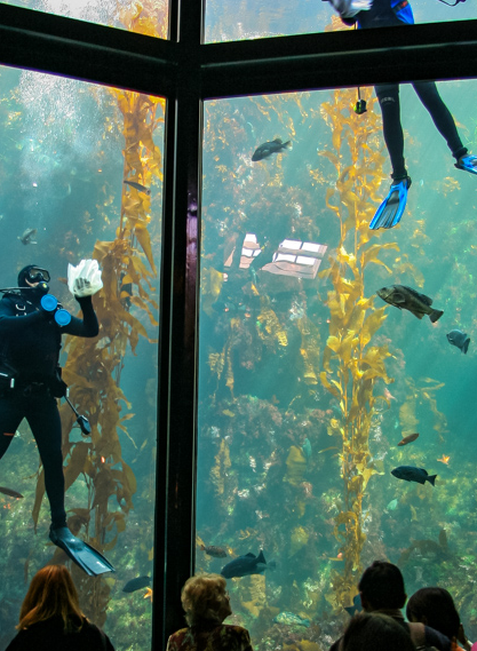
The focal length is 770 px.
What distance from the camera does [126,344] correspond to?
4439mm

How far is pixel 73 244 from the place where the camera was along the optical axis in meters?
5.38

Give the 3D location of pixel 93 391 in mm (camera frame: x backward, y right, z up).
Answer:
(-4407, -840, -384)

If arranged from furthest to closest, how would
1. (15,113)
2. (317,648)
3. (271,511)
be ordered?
(271,511) → (317,648) → (15,113)

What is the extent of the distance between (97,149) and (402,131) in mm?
1874

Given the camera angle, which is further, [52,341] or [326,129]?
[326,129]

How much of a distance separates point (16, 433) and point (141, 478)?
745 millimetres

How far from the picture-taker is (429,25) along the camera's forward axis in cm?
437

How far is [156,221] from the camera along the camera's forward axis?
4600mm

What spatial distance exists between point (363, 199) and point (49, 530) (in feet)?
10.6

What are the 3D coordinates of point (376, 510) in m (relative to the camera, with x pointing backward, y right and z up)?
(-9.65, 1.73, -2.33)

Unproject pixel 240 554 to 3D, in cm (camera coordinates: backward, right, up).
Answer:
(-536, 2, -162)

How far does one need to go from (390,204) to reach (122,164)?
165 centimetres

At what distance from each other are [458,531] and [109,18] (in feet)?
24.4

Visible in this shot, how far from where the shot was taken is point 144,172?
473 cm

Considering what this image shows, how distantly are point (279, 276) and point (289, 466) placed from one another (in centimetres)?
259

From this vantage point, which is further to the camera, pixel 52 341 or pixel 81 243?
pixel 81 243

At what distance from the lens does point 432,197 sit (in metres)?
13.1

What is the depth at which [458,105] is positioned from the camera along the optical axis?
476 centimetres

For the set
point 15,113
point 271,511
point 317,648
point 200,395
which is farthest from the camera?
point 271,511

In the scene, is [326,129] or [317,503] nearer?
[326,129]

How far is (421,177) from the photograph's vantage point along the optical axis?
443 inches

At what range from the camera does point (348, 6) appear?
453cm
